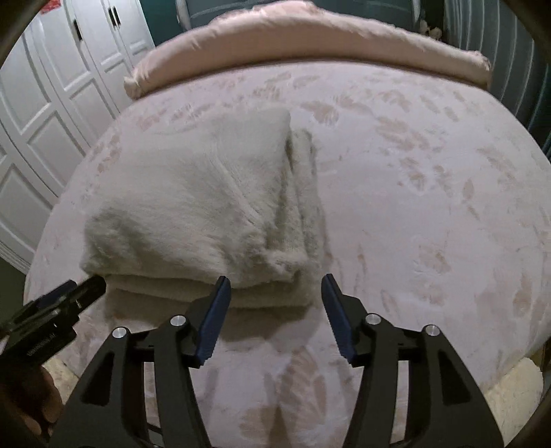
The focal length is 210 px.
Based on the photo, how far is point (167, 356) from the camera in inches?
2.11

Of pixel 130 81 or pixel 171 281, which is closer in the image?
pixel 171 281

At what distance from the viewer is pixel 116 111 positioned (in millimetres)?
1059

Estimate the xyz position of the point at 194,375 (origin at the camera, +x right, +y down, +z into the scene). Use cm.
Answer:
(-7.5, 13.9, 14.7)

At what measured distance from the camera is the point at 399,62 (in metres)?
0.53

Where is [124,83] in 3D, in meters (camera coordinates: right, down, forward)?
(-0.649, -0.601, 0.578)

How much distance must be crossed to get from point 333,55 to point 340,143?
57.7 cm

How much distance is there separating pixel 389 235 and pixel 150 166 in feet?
0.89

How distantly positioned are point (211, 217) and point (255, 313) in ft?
0.30

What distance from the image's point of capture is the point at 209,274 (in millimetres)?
153

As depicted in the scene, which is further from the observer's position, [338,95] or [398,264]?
[338,95]

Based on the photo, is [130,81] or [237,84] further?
[130,81]

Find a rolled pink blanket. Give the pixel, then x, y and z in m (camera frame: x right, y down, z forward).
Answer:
(310, 45), at (0.120, -0.624, 0.538)

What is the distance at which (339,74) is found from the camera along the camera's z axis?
456 mm

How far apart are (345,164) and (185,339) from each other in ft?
0.84

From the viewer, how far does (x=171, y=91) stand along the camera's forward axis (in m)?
0.57

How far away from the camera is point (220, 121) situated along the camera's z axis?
0.25 metres

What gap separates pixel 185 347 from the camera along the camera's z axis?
0.205ft
